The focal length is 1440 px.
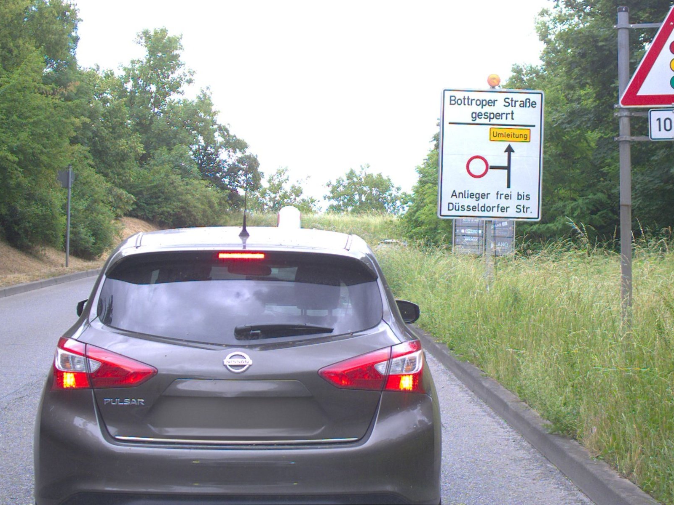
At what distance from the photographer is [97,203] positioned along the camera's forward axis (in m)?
49.3

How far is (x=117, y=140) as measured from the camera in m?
59.5

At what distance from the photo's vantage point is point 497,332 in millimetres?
14683

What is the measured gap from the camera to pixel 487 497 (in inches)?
334

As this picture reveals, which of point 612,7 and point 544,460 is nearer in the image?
point 544,460

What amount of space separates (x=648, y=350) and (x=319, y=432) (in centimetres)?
381

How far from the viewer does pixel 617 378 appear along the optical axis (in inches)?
369

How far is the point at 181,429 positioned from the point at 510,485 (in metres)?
3.56

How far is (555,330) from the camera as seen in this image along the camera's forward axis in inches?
444

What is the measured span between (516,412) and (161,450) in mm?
6235

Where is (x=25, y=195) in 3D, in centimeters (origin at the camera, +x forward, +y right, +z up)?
(3473, -750, 136)

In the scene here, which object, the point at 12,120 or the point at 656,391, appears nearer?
the point at 656,391

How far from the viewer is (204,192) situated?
236 ft

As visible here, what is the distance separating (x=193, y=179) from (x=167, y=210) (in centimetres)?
207

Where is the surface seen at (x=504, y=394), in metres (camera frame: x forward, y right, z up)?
(12.51, 1.44, -1.22)

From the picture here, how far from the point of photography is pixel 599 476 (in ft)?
27.3

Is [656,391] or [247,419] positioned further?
[656,391]

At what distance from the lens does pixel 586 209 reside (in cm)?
3347

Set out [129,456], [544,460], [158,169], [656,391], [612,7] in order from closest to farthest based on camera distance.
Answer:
[129,456], [656,391], [544,460], [612,7], [158,169]

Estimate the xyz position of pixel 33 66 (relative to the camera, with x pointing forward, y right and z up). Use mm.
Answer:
(36645, -7716, 4715)

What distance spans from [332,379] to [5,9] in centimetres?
3228

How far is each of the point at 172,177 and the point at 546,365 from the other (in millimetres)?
60808

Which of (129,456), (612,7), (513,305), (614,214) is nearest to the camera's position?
(129,456)
